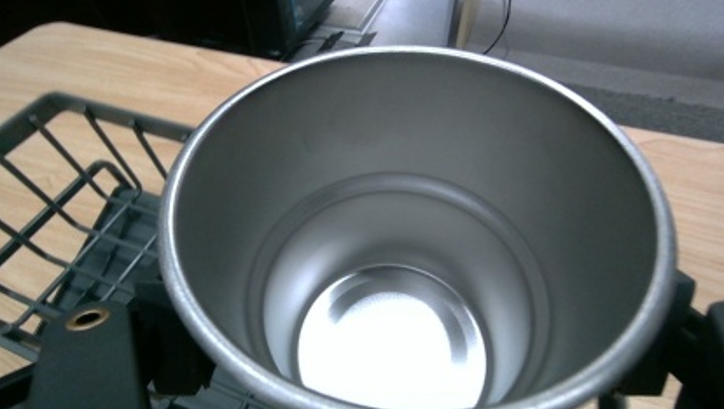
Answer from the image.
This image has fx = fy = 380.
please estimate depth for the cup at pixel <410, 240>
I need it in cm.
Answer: 9.8 cm.
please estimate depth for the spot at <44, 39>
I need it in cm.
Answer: 40.6 cm.
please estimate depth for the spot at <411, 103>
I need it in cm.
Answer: 7.8 cm.
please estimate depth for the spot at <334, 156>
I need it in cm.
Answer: 8.4 cm.
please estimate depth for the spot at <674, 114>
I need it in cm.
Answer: 125.1 cm.
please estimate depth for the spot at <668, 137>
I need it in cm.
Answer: 28.5 cm.
